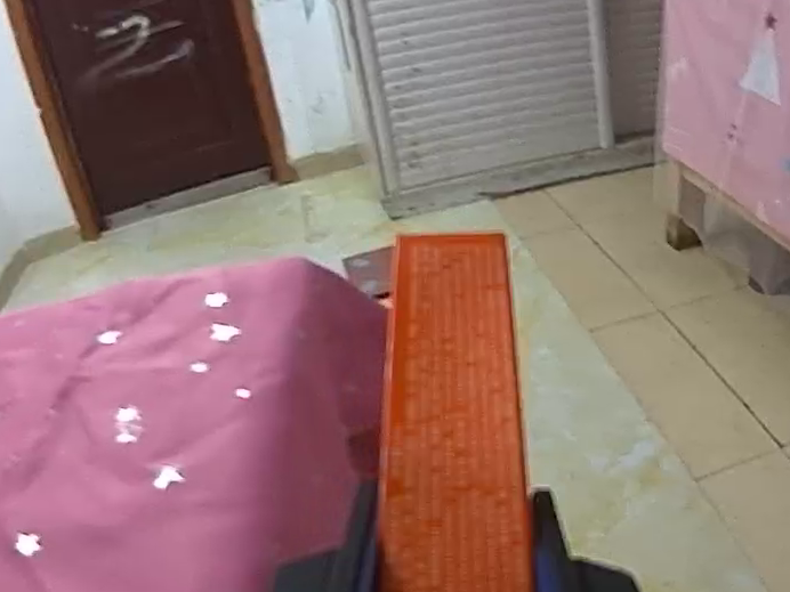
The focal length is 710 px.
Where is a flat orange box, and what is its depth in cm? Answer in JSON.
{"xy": [458, 448], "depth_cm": 11.2}
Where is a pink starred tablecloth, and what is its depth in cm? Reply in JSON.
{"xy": [7, 540], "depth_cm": 22.8}
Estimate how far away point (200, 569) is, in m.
0.21
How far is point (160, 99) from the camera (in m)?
2.39
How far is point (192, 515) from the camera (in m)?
0.23
